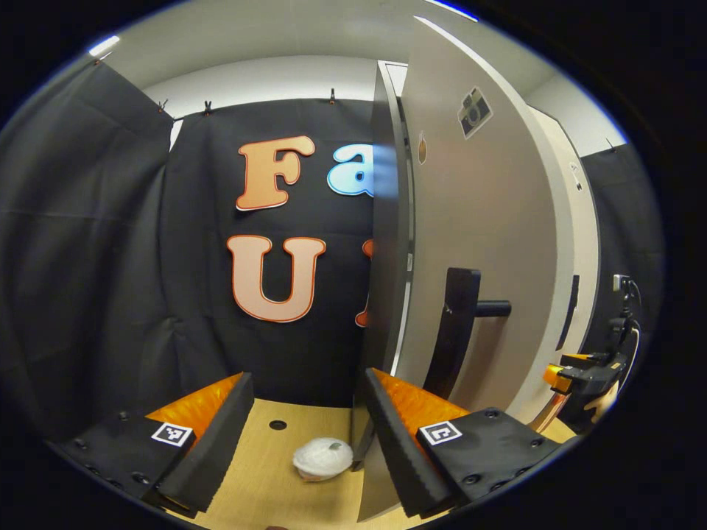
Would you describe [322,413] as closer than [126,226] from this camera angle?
No

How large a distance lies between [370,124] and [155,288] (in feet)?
3.388

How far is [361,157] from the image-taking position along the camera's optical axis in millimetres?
749

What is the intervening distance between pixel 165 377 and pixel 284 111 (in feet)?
4.050

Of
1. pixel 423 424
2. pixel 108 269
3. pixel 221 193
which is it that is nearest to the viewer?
pixel 423 424

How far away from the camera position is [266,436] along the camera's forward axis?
0.533 meters

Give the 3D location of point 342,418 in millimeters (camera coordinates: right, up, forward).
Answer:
(-7, -636, 695)

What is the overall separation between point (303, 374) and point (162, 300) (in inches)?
23.66

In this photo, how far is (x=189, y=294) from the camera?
2.185ft

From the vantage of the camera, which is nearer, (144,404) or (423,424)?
(423,424)

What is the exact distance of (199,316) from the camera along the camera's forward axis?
2.265 feet

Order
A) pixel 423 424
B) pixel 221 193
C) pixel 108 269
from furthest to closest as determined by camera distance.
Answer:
pixel 221 193 > pixel 108 269 > pixel 423 424

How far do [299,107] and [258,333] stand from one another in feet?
3.250

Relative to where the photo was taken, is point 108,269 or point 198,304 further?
point 198,304

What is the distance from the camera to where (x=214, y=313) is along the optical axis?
28.21 inches

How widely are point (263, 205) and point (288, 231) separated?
0.132 meters

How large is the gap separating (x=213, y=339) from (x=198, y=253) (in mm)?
372

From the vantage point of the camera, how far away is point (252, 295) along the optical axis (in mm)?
728

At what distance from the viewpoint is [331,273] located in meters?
0.761

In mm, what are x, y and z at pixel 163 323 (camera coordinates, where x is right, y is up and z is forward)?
(-641, -237, 595)

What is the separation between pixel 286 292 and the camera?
29.35 inches

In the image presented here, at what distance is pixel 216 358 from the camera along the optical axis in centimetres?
71.5

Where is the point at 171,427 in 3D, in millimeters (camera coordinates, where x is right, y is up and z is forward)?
(-69, -78, 52)
